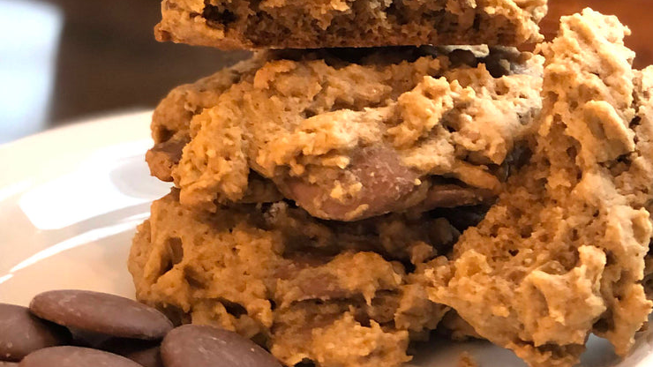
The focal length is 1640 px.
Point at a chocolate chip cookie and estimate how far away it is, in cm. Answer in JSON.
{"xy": [349, 130], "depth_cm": 28.7}
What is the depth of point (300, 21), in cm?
29.8
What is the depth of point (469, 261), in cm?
28.7
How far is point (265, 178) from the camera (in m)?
0.296
